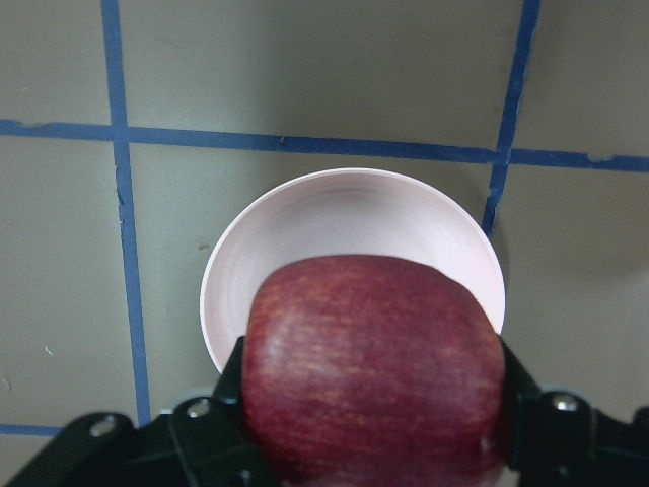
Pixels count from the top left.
Question: Need depth of the spot at 346,349 from the camera.
Answer: 11.3 cm from the camera.

Question: How far away from the viewer does the spot at 622,247 sit?
Answer: About 32.4 cm from the camera.

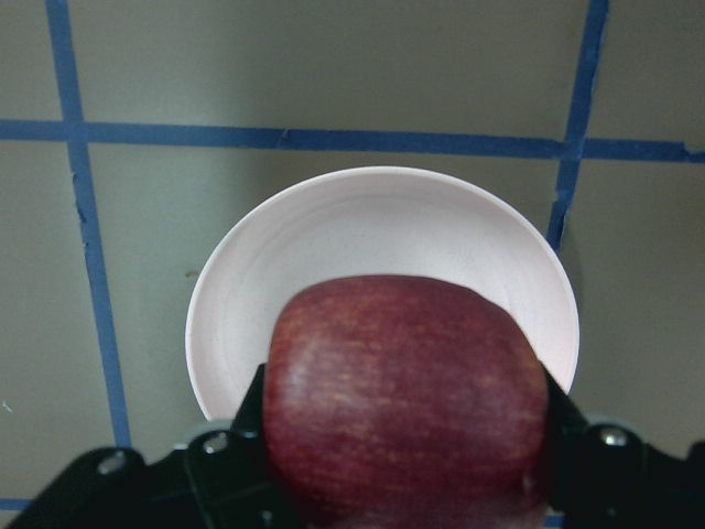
Question: Need depth of the spot at 94,314 from the camera.
Answer: 28.4 cm from the camera.

Question: How far away from the viewer does the spot at 255,78 sit?
Answer: About 24.2 cm from the camera.

